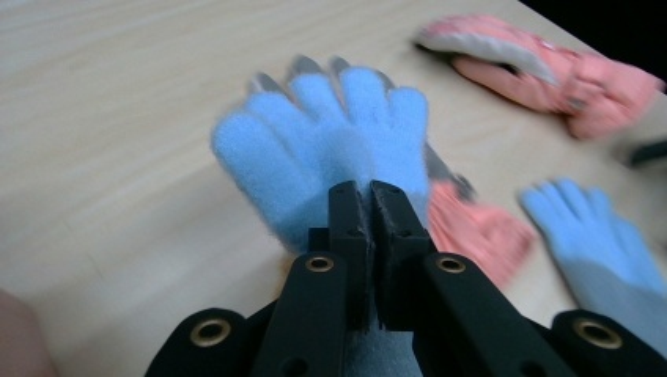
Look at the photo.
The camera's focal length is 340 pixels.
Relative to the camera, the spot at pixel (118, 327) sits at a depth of 175 millimeters.
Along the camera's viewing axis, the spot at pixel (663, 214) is 283 millimeters out.
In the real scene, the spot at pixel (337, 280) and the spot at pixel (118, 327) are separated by 165 millimeters, point to point.
